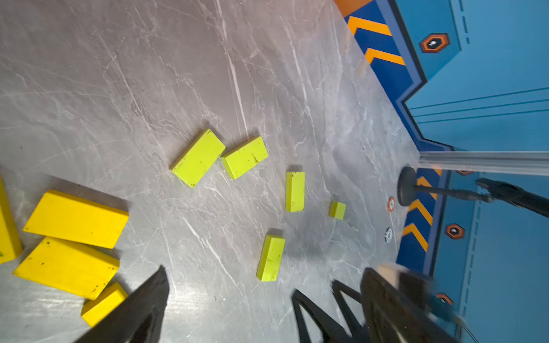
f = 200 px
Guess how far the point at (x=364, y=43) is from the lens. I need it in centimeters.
43.6
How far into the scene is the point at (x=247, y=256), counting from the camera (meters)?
0.285
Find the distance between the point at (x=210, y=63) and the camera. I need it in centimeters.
23.1
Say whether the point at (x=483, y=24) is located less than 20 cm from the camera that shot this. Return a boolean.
False
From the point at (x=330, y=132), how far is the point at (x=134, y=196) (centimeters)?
32.5
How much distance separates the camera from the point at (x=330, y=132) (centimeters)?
38.4
